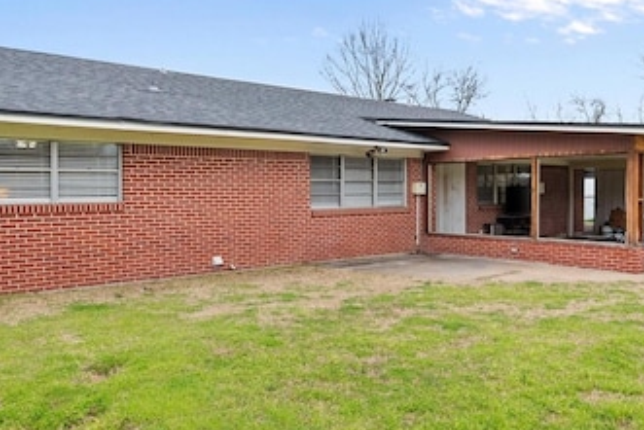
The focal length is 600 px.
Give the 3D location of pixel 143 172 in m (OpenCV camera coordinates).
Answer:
(-2.94, -0.71, 10.11)

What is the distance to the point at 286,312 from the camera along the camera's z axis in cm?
735

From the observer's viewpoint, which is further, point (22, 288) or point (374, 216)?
point (374, 216)

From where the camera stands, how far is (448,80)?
3519 centimetres

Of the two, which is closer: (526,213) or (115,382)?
(115,382)

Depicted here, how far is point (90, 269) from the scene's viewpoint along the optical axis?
9643mm

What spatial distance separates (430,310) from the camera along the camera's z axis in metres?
7.37

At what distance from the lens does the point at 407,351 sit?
549 cm

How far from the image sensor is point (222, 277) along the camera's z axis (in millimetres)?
10427

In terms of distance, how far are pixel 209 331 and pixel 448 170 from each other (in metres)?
9.49

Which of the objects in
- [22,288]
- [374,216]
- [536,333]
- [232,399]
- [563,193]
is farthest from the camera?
[563,193]

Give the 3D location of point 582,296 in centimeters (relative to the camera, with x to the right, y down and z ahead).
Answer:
(364, 114, 817)

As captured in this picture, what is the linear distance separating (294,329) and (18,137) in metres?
5.29

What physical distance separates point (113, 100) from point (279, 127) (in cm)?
285

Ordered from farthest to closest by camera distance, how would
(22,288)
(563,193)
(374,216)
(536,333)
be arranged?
(563,193) > (374,216) > (22,288) > (536,333)

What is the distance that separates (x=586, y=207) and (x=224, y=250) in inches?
518

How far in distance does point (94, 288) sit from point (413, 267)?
5690 mm

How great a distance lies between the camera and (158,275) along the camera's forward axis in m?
10.4

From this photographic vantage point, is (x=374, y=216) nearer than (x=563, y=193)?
Yes

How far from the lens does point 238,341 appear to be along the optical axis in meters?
5.93

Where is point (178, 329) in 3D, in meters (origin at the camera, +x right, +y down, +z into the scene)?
(-1.51, 1.22, 6.47)

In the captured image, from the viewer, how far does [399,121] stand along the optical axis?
1427 cm

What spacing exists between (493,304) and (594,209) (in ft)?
40.1
